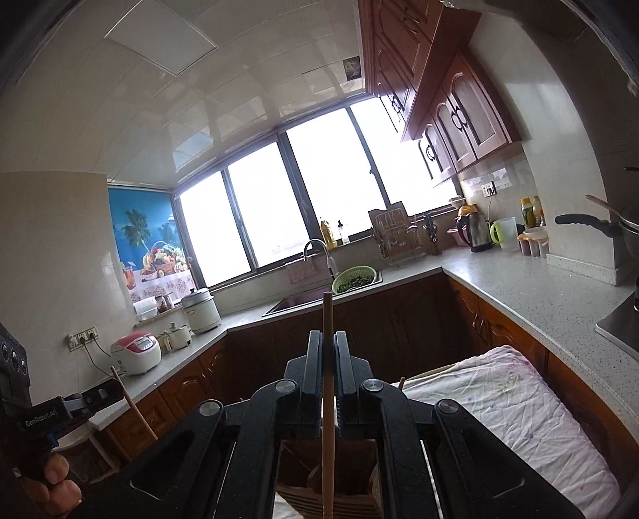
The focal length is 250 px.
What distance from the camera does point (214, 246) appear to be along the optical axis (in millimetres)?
2329

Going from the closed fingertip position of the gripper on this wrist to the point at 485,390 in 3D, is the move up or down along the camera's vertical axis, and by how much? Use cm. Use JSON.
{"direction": "down", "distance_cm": 19.5}

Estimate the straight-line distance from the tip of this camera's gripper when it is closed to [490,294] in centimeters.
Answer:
75.0

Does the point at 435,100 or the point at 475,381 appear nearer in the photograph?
the point at 475,381

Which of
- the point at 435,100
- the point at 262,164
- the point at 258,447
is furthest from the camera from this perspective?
the point at 262,164

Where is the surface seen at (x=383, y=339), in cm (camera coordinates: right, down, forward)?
(34.5, 38.2, 136.8)

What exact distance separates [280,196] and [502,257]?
71.81 inches

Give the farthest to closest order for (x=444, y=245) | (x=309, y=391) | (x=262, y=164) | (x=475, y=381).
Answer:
1. (x=262, y=164)
2. (x=444, y=245)
3. (x=475, y=381)
4. (x=309, y=391)

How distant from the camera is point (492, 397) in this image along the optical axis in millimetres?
344

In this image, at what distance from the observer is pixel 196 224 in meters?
2.328

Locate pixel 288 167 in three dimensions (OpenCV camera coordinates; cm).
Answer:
(-32.5, -96.0, 205.5)

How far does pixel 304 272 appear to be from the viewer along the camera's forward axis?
6.439ft

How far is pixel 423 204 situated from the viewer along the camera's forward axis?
1.880 metres

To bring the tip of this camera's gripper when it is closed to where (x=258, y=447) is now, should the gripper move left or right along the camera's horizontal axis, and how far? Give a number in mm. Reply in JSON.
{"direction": "left", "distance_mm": 18}

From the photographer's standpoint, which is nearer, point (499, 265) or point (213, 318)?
point (499, 265)

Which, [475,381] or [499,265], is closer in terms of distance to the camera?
[475,381]

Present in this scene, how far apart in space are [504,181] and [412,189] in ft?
2.894

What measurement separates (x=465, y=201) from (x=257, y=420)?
219.1 centimetres

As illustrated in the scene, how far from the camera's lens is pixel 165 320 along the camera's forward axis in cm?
162.7

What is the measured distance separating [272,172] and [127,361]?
191.3 cm

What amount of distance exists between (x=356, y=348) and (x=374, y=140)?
168.6 cm

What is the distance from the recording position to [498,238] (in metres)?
0.992

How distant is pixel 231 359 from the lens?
59.82 inches

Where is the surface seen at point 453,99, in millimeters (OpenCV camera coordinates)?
(583, -787, 786)

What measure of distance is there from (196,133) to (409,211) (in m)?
1.866

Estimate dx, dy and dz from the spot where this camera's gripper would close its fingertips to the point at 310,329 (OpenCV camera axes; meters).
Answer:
(-0.083, 0.292, 1.315)

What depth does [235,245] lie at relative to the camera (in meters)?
2.281
